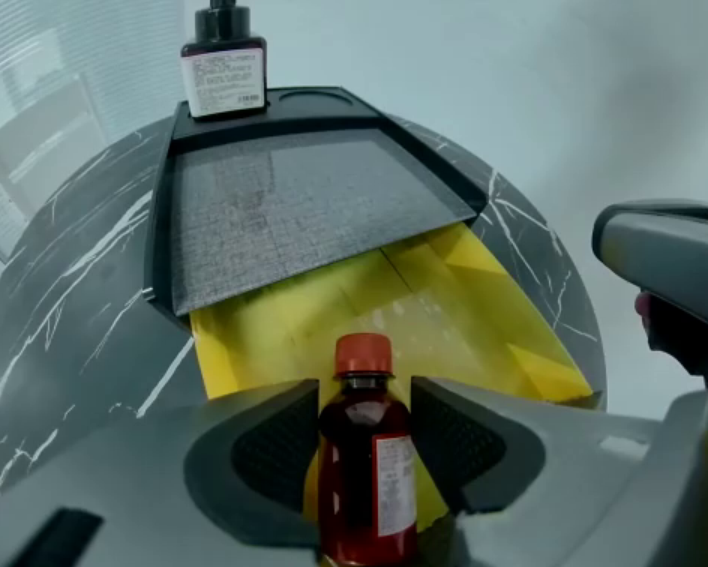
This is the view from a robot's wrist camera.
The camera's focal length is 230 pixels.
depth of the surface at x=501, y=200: 294 mm
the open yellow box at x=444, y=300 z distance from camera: 179 mm
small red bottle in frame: true
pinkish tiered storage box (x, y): pinkish tiered storage box not found
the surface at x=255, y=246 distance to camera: 111 mm
